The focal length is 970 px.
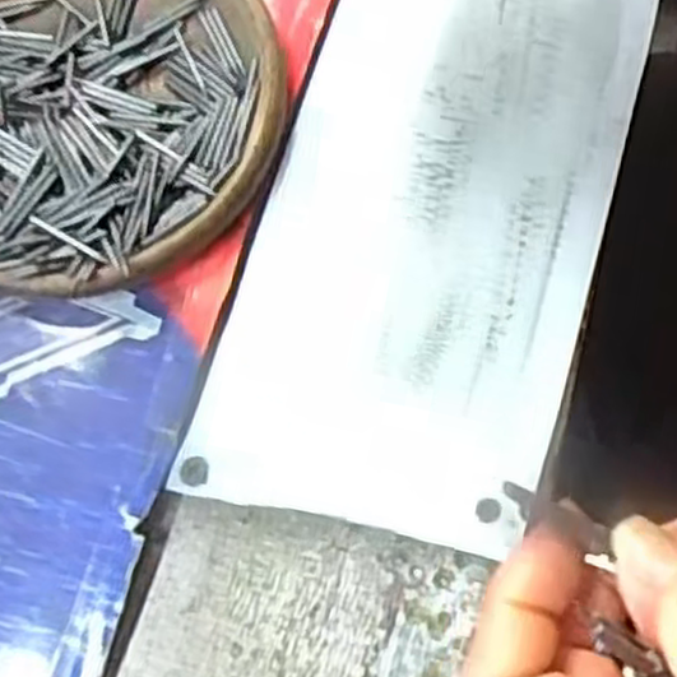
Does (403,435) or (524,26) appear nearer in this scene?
(403,435)

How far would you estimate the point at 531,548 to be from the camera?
208mm

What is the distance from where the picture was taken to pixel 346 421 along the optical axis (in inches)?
10.20

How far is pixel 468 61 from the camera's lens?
0.923 feet

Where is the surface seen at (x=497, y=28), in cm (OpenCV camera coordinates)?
(4.8, -9.4, 28.3)

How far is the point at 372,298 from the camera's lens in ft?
0.875

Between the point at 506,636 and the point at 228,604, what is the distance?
0.085 meters

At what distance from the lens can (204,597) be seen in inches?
10.29

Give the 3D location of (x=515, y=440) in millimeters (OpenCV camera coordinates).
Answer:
(47, 27, 252)

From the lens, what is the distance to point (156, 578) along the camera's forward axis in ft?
0.868

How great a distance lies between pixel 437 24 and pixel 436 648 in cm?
17.7

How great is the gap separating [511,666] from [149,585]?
10.6cm

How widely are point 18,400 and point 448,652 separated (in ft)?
0.434

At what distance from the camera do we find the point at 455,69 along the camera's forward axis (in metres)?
0.281

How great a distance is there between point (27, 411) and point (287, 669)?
0.320 feet

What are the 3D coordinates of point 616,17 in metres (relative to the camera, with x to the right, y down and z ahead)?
(0.083, -0.096, 0.276)

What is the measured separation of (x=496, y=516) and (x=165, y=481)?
3.38 inches

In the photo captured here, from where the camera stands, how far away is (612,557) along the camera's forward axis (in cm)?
20.6

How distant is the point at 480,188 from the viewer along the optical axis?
27.0 centimetres
